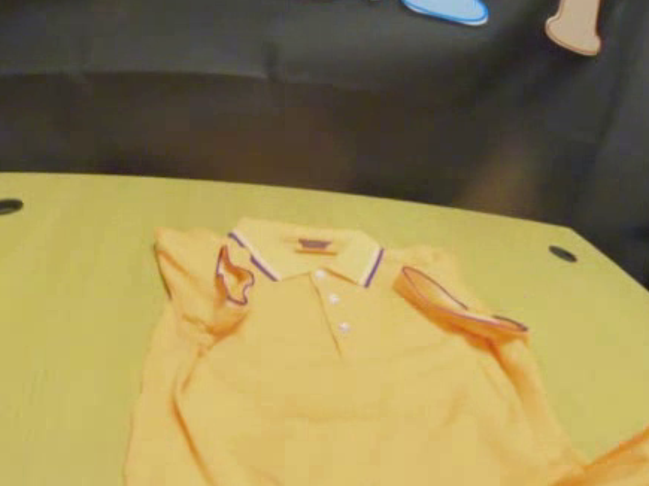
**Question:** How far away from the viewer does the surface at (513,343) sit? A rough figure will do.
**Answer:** The surface at (513,343) is at a depth of 45 cm.

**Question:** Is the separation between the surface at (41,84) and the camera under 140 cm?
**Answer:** Yes.

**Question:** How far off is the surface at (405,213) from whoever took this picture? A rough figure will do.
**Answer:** The distance from the camera to the surface at (405,213) is 81 cm.

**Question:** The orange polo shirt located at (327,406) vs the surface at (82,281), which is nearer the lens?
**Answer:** Of the orange polo shirt located at (327,406) and the surface at (82,281), the lower depth value goes to the orange polo shirt located at (327,406).

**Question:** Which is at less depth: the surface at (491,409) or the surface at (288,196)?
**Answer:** Of the surface at (491,409) and the surface at (288,196), the shallower in depth is the surface at (491,409).

